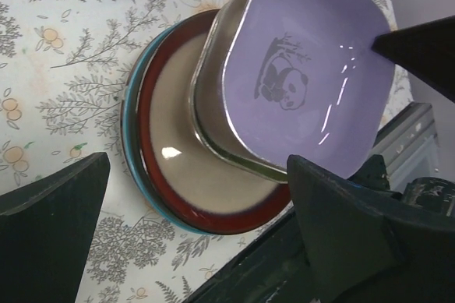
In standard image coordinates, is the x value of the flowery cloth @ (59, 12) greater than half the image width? no
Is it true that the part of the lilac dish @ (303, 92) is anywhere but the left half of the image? yes
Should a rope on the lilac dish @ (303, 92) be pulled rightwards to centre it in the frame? no
